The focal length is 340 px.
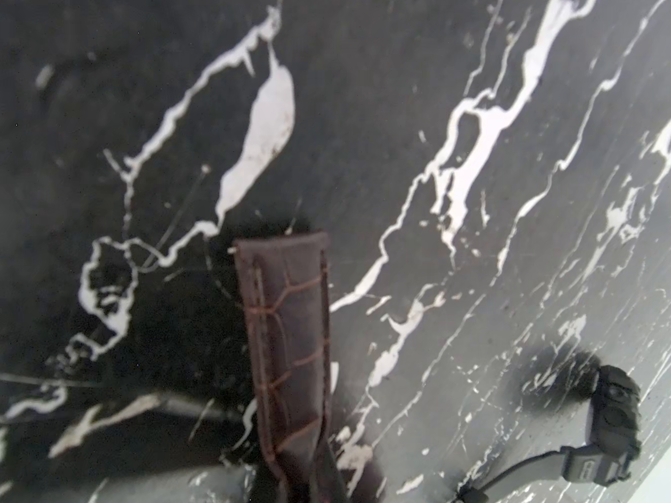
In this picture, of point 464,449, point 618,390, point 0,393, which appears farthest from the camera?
point 618,390

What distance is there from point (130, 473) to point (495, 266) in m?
0.114

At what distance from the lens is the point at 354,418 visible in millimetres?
105

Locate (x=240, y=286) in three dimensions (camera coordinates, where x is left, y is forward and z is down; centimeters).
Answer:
(1.9, 6.5, 0.6)

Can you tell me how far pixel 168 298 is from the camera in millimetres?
59

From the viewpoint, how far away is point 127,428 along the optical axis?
0.064m

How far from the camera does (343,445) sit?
108 mm

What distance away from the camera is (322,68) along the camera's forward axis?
0.061 metres

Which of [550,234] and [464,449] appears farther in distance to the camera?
[464,449]

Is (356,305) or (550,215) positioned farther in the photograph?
(550,215)

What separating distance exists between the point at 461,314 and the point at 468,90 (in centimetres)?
6.5

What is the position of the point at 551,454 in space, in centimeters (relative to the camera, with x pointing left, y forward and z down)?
(-11.9, 20.2, 10.6)

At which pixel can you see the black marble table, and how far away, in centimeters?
(31,167), 4.3 centimeters

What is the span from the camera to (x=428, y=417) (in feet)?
0.431

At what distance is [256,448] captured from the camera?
86mm

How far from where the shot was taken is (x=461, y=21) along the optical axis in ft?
0.243

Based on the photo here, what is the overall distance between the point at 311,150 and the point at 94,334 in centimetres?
4.9

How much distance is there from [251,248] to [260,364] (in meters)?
0.024
